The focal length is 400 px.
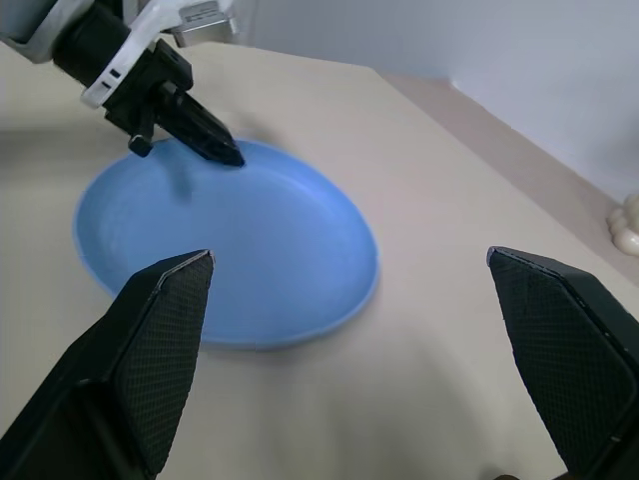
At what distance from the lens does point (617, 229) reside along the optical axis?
0.461 m

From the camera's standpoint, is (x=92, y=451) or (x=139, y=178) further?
(x=139, y=178)

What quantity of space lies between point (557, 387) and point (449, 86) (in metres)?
0.794

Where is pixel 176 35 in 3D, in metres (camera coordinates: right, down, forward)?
(-0.092, -0.136, 0.259)

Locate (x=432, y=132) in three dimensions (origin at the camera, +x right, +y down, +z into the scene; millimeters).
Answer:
(167, -152, 555)

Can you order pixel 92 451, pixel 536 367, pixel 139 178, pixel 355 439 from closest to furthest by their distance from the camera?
pixel 92 451, pixel 536 367, pixel 355 439, pixel 139 178

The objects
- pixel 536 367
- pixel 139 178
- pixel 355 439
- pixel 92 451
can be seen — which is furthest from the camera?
pixel 139 178

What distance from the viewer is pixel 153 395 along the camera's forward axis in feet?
0.221

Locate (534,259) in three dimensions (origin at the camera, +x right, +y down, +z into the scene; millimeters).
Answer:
(48, 4, 85)

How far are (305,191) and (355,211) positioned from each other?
4.5 centimetres

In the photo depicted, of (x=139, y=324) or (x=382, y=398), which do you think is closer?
(x=139, y=324)

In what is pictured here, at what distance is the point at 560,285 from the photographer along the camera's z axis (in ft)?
0.238

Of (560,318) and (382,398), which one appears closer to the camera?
(560,318)

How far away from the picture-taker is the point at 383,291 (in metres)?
0.280

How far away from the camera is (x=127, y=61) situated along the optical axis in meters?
0.240

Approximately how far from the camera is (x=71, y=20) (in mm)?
224

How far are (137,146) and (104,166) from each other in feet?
0.202

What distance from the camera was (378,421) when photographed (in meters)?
0.205

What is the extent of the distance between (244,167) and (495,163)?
373mm

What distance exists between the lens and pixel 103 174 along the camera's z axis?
256 millimetres

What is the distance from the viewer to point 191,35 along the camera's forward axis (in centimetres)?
26.3

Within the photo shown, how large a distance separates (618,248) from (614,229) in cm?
2.4

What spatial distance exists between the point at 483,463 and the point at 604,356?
17.9 centimetres
